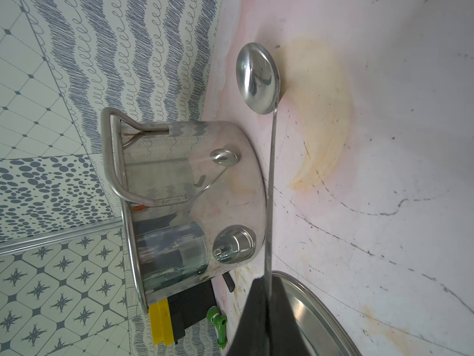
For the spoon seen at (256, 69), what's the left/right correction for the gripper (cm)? 1.1 cm to the left
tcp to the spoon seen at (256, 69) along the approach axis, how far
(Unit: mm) 186 mm
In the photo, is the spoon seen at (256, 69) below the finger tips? no
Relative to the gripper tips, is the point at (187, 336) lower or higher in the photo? lower
